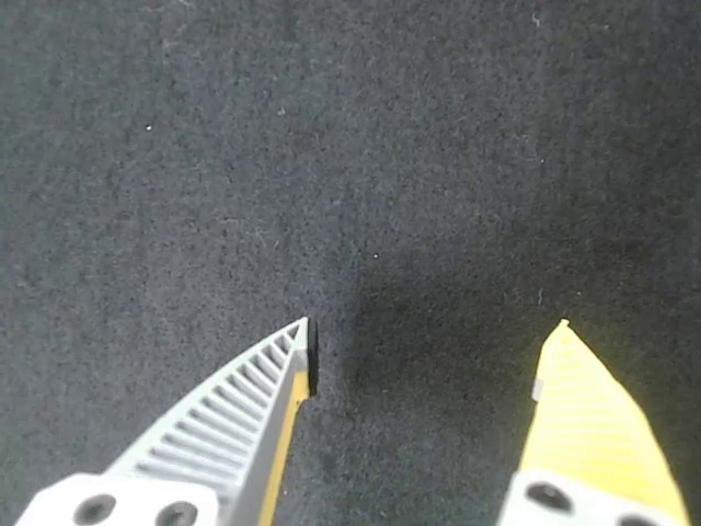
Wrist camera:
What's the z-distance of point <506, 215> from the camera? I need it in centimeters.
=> 13.7
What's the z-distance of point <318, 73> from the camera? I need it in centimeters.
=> 14.0
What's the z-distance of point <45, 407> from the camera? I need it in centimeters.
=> 15.3
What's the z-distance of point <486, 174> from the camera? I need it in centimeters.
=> 13.7
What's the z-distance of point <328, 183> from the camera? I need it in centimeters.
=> 14.1
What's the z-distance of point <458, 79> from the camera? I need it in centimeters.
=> 13.6
